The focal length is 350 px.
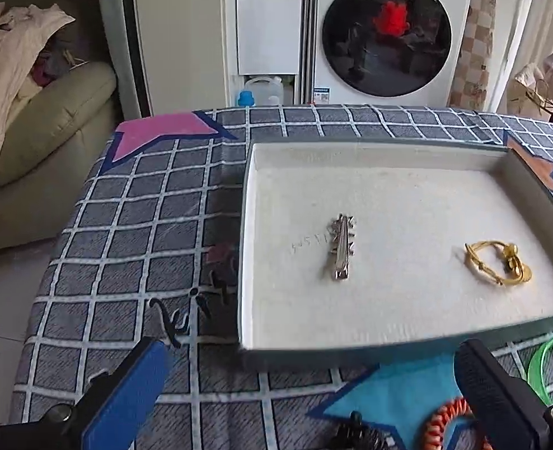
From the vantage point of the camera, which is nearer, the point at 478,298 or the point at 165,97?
the point at 478,298

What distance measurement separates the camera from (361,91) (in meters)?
1.254

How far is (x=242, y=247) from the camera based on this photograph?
22.3cm

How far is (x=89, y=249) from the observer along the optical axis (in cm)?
27.3

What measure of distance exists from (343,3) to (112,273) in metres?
1.167

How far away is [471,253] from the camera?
0.241 meters

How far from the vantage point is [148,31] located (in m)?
0.848

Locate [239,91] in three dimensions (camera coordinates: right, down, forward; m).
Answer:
(-0.150, -0.512, 1.254)

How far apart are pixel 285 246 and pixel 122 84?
99.4 centimetres

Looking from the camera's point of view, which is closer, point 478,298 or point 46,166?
point 478,298

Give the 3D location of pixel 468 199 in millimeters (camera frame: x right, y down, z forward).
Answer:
(188, -27, 303)

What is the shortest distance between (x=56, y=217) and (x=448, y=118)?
0.980 metres

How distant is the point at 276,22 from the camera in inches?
43.74

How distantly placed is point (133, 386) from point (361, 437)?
0.410 ft

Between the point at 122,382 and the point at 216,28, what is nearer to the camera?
the point at 122,382

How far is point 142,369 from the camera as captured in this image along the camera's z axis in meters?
0.088

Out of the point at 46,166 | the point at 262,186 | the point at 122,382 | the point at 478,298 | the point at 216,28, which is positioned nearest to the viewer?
the point at 122,382

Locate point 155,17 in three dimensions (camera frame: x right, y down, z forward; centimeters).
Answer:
(-35.9, -59.1, 81.8)

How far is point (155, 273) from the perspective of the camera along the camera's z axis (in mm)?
253

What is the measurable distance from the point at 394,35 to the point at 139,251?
1.207 metres

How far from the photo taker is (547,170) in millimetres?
352

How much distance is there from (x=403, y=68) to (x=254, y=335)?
127.1 cm

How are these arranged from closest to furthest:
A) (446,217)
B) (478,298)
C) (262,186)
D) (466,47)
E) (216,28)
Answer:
(478,298) → (446,217) → (262,186) → (216,28) → (466,47)
